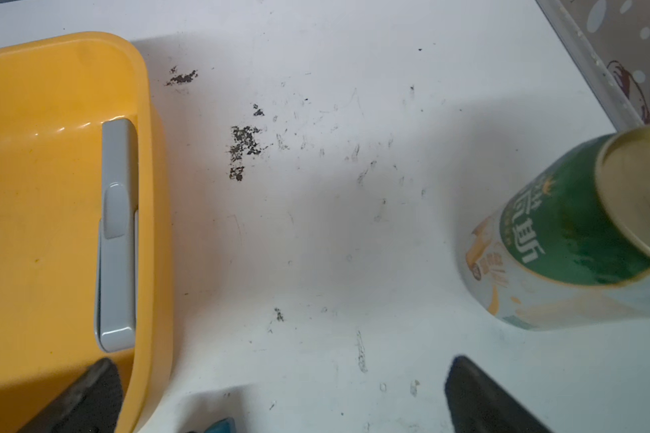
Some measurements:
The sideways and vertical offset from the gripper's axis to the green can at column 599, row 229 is 0.109 meters to the right and 0.022 meters up.
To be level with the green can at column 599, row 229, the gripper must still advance 0.036 meters.
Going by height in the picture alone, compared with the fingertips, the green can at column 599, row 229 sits higher.
